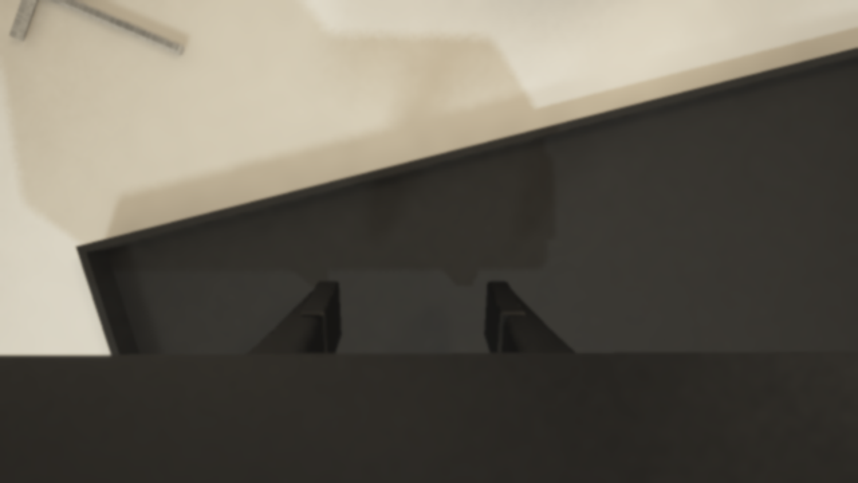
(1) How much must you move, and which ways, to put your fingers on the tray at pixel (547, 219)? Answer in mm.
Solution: Estimate: 43 millimeters to the right, 18 millimeters up and 26 millimeters forward.
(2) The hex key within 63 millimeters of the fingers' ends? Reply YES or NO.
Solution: NO
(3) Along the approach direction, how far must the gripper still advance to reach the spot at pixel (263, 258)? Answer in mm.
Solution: Something like 22 millimeters.
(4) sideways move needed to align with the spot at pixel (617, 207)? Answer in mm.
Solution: About 65 millimeters to the right.
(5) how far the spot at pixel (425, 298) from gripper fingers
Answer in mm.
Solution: I'd put it at 21 millimeters.
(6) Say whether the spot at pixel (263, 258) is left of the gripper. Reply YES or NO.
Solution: YES
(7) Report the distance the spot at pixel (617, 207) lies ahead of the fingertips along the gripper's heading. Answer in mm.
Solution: The spot at pixel (617, 207): 27 millimeters.
